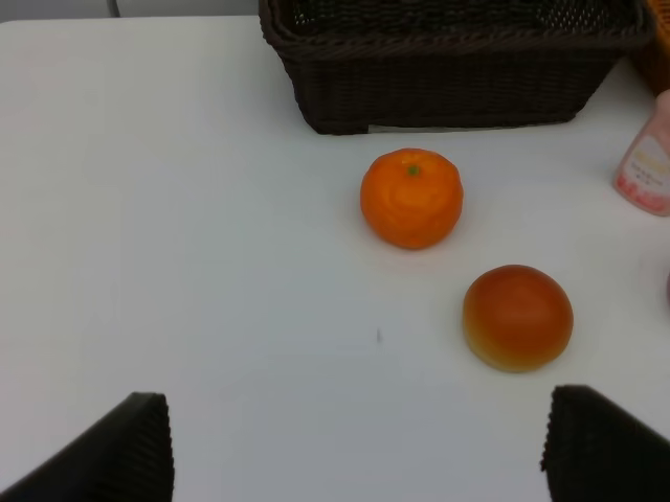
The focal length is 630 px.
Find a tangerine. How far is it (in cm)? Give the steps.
Position in the image: (410, 198)
Edge pixels: (360, 199), (463, 199)
Apparent size = 463 - 360 = 103 px
True size ~ 6.8 cm
Depth = focal length * true size / apparent size = 630 * 6.8 / 103 = 41.6 cm
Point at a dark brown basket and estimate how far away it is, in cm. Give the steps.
Position in the image: (450, 63)
Edge pixels: (285, 67), (612, 67)
Apparent size = 612 - 285 = 327 px
True size ~ 23.2 cm
Depth = focal length * true size / apparent size = 630 * 23.2 / 327 = 44.7 cm
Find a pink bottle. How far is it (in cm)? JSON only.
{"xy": [644, 168], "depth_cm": 43.7}
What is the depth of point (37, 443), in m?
0.349
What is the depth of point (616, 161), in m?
0.492
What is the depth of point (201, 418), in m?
0.360
